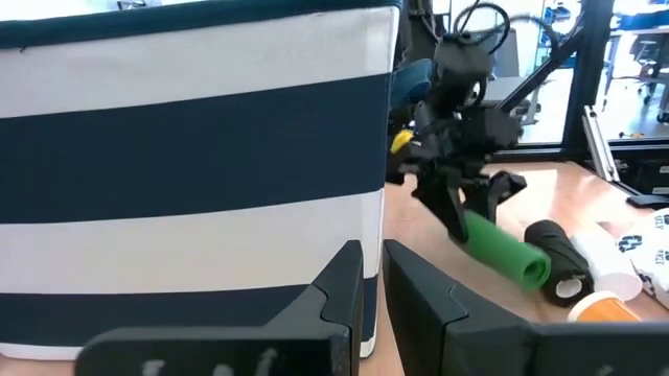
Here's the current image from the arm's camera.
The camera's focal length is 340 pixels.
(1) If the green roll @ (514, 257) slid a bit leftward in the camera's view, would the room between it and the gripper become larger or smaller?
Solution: Smaller
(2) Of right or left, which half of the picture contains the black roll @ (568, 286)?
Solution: Right
